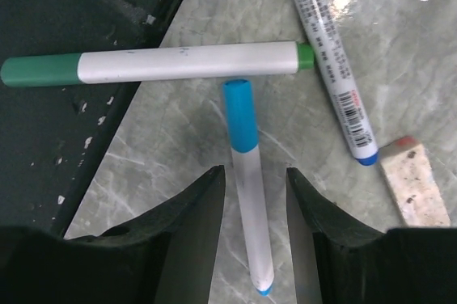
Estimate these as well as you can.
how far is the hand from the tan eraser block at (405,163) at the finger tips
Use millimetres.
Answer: 70
